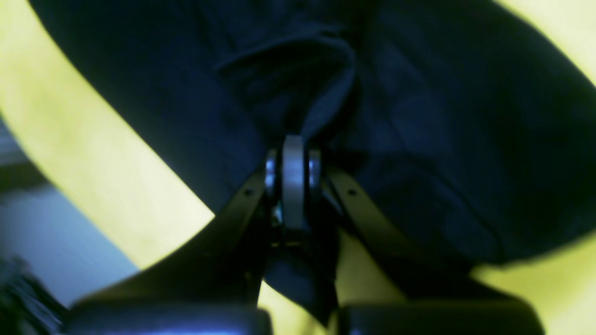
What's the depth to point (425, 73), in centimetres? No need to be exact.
Approximately 14 centimetres.

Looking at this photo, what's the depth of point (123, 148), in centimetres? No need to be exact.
Looks like 19 centimetres.

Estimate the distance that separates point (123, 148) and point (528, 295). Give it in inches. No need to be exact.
Just about 12 inches.

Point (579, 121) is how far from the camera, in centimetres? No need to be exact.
That's 13 centimetres.

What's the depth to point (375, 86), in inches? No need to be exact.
Its depth is about 6 inches.

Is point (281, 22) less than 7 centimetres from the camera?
no

